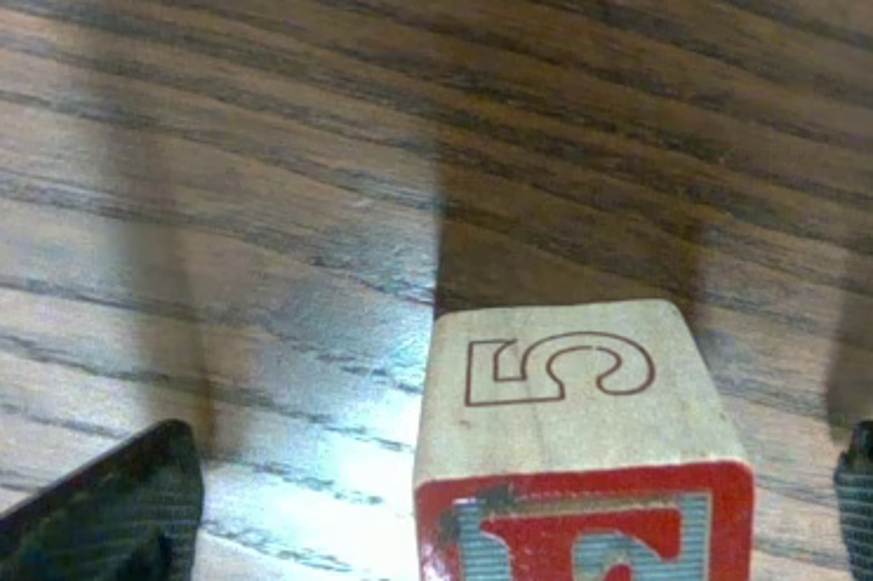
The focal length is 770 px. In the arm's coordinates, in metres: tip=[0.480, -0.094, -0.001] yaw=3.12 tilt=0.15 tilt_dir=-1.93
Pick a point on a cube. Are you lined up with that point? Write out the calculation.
Cube: pixel (584, 476)
Where the gripper would land: (505, 445)
Error right in the picture ≈ 0.006 m
Error up in the picture ≈ 0.018 m, after correcting for the viewing angle (in raw pixels, the point is below the landing spot)
Picture right, in the arm's axes = (cos(yaw), sin(yaw)) = (cos(3.12), sin(3.12)) = (-1.000, 0.022)
Picture up, in the arm's axes = (-sin(yaw), cos(yaw)) = (-0.022, -1.000)
Move = error right × picture right + error up × picture up = 0.006 × (-1.000, 0.022) + 0.018 × (-0.022, -1.000) = (-0.006, -0.018) m
New position = tip + move = (0.480, -0.094) + (-0.006, -0.018) = (0.474, -0.112) m
Distance to move = √((-0.006)² + (-0.018)²) = 0.019 m
Lined up (within 0.02 m)? 0.019 < 0.02, so yes
